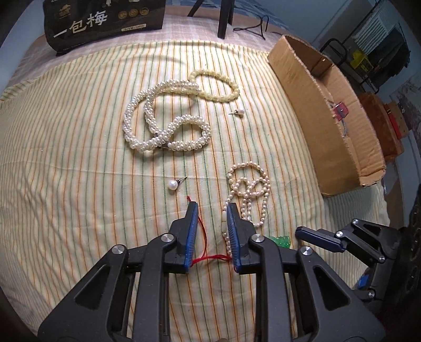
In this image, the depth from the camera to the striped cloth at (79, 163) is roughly 0.116 metres.
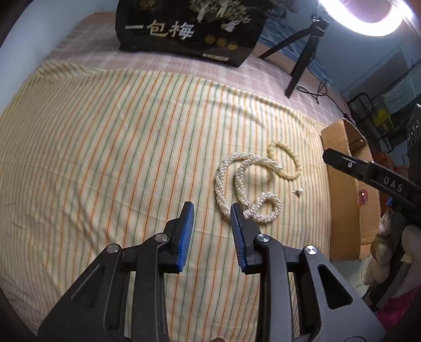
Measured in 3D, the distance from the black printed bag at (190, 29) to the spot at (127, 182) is 0.240 metres.
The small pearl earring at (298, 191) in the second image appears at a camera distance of 0.202 metres.
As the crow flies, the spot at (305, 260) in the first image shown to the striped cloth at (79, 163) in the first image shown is 0.184 metres.
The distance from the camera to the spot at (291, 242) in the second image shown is 0.176 metres.
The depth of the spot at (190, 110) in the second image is 0.190 metres.
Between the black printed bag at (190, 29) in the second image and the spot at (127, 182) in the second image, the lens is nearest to the spot at (127, 182) in the second image.
